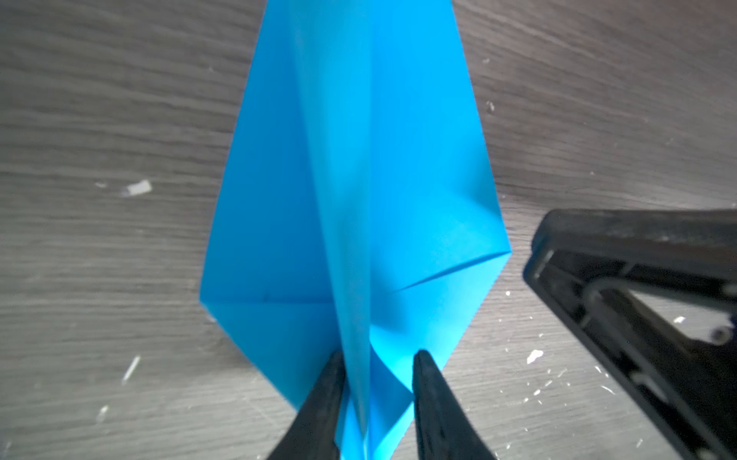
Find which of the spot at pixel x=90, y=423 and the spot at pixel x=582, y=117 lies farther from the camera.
the spot at pixel x=582, y=117

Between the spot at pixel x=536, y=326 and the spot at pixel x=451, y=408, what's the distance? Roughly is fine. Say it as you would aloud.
ten centimetres

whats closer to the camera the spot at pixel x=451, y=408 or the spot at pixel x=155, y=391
the spot at pixel x=451, y=408

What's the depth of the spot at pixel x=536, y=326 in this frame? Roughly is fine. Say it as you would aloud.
fourteen centimetres

